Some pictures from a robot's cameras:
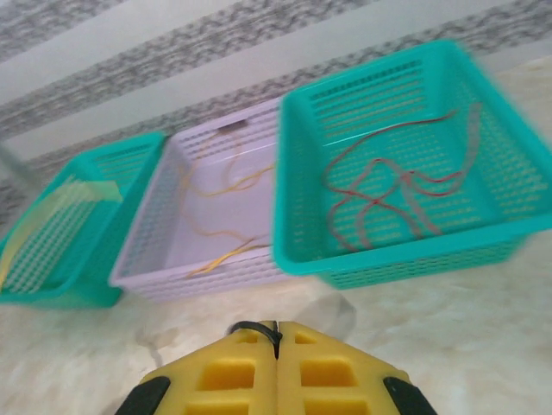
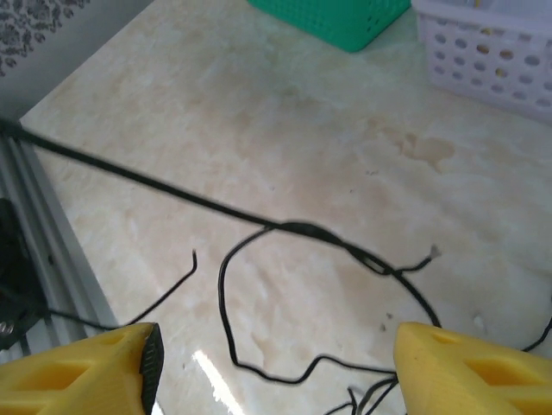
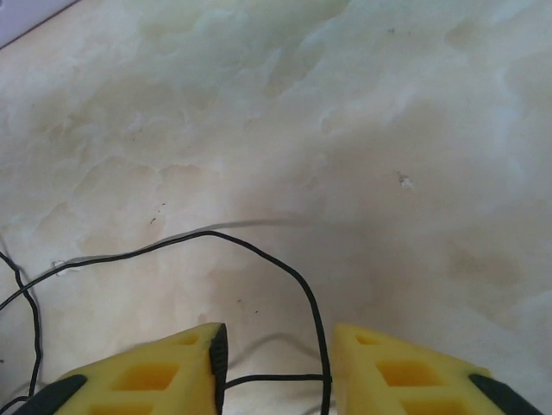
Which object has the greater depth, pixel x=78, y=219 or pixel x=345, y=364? pixel x=78, y=219
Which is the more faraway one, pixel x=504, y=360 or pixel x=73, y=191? pixel x=73, y=191
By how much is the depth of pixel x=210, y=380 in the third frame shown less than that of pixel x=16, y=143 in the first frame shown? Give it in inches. 28.7 inches
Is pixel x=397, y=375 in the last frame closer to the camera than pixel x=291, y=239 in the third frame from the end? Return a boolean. true
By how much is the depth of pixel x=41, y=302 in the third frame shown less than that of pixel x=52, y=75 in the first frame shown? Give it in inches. 19.9 inches
